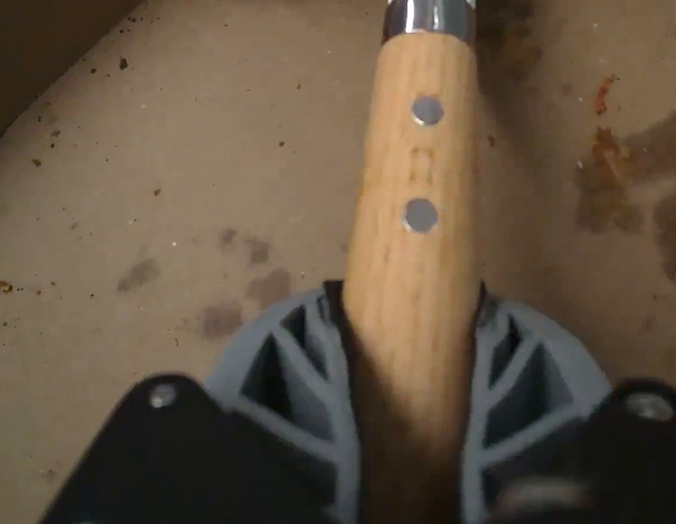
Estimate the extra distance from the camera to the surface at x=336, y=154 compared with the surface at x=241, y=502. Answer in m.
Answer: about 0.117 m
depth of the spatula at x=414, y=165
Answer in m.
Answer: about 0.104 m
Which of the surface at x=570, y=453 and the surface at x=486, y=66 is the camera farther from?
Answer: the surface at x=486, y=66
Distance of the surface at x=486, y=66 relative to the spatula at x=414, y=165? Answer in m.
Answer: about 0.100 m
